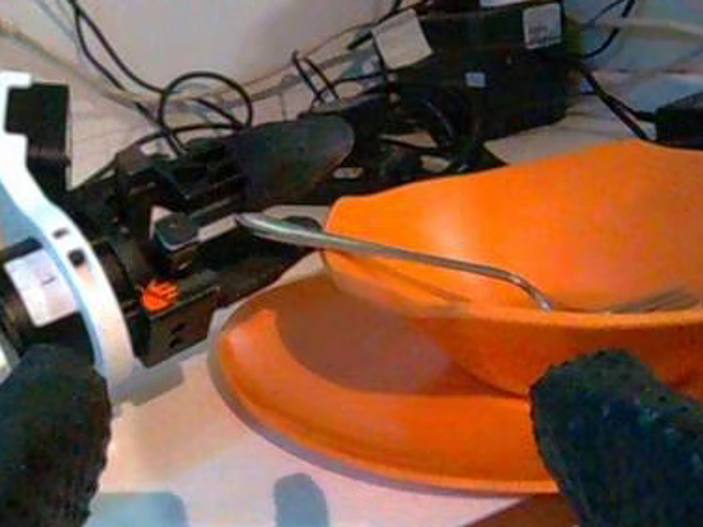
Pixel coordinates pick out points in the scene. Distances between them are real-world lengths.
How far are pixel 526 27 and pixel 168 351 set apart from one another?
1.732 ft

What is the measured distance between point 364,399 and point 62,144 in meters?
0.153

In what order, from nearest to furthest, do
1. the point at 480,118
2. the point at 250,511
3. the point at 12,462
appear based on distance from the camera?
the point at 12,462
the point at 250,511
the point at 480,118

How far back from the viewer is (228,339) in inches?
13.82

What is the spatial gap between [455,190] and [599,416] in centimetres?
28.2

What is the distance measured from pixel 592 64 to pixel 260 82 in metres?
0.329

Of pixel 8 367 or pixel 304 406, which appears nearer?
pixel 8 367

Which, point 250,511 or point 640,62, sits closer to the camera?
point 250,511

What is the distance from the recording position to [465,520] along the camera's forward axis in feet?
0.774

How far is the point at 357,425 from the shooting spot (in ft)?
0.932

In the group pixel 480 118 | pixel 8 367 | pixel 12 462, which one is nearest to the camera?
pixel 12 462

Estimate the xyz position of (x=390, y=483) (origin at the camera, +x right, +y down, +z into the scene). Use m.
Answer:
(0.013, 0.077, 0.259)

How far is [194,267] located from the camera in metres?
0.251

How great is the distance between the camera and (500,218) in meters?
0.361

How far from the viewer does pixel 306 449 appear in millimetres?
286

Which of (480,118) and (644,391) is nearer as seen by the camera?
(644,391)

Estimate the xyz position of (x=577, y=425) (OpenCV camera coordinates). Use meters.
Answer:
(0.027, 0.020, 0.093)

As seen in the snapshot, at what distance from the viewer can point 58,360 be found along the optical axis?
0.309 feet

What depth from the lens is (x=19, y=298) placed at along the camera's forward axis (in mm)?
226

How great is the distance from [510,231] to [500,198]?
1.7 centimetres

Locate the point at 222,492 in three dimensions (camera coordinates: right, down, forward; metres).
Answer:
(-0.049, 0.086, 0.272)

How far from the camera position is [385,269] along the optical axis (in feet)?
0.953

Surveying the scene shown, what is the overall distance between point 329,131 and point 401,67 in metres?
0.458
